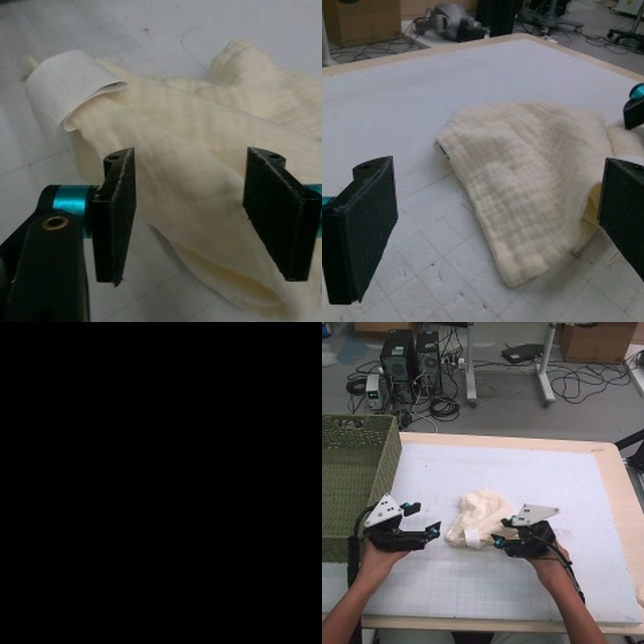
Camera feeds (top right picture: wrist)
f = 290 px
<question>Determine whether the cloth at (521, 174) is narrower than 50 mm.
[A] No
[B] Yes</question>
<answer>[A]</answer>
